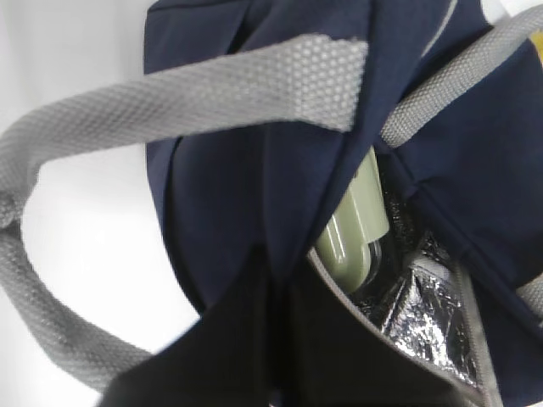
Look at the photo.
nearer the camera, the point at (297, 127) or the point at (264, 353): the point at (264, 353)
depth of the point at (188, 124): 96 mm
distance from the point at (297, 127) to the point at (125, 170): 196 mm
